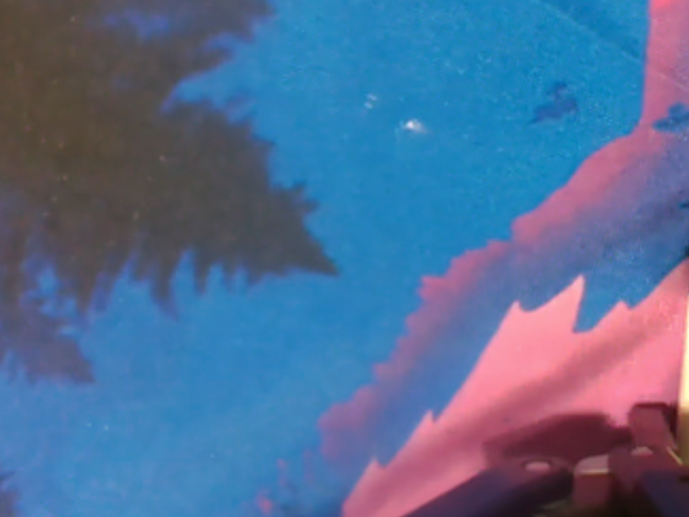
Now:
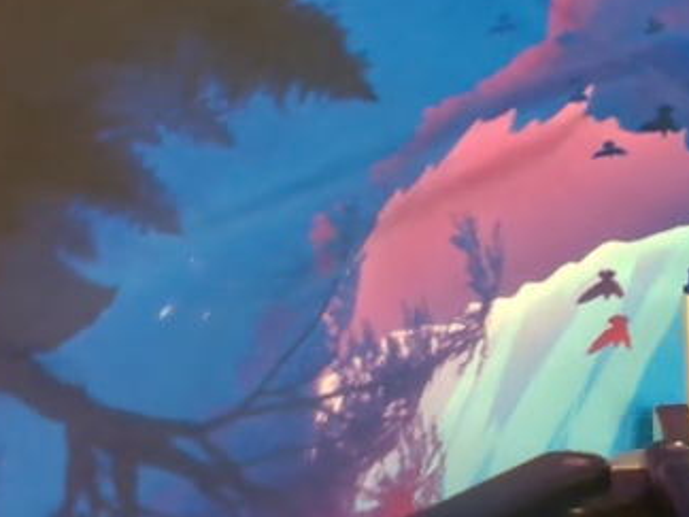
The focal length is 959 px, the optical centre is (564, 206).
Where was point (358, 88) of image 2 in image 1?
[297, 251]
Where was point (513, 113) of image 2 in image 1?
[580, 288]
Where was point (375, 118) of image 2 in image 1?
[330, 307]
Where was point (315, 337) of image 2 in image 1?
out of view
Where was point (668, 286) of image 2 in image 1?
out of view
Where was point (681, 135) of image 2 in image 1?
out of view
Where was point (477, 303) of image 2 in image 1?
out of view
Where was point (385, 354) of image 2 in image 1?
out of view
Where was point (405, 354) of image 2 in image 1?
out of view
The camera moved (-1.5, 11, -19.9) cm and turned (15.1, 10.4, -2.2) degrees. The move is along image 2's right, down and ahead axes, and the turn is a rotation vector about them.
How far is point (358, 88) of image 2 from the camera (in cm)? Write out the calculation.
In image 1: (297, 251)
Lens distortion: small
Corrected for the turn = (297, 251) rotated by (-15.1, -10.4, 2.2) degrees = (70, 512)
Parallax in y = 512 - 88 = 424 px
Pixels from centre = 512 - 206 = 306 px
Depth = (focal length × move down - pixels from centre × move ahead) / parallax = (959 × 11 - 306 × (-19.9)) / 424 = (10549 - (-6089.4)) / 424 = 16638.4 / 424 = 39.2 cm
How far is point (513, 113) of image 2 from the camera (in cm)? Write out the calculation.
In image 1: (580, 288)
Lens distortion: small
Corrected for the turn = (580, 288) rotated by (-15.1, -10.4, 2.2) degrees = (390, 556)
Parallax in y = 556 - 113 = 443 px
Pixels from centre = 556 - 206 = 350 px
Depth = (focal length × move down - pixels from centre × move ahead) / parallax = (959 × 11 - 350 × (-19.9)) / 443 = (10549 - (-6965)) / 443 = 17514 / 443 = 39.5 cm
